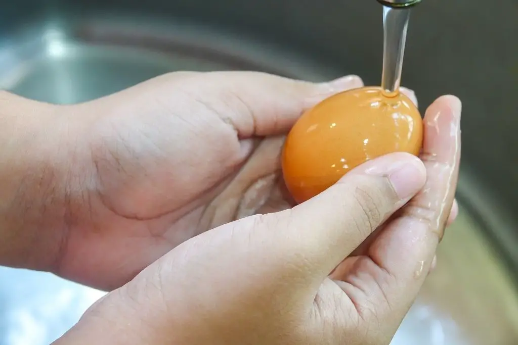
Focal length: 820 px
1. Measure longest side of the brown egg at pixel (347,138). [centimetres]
Roughly 5.4 centimetres at its longest.
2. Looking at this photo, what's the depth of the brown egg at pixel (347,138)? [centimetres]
Maybe 29.6 centimetres.
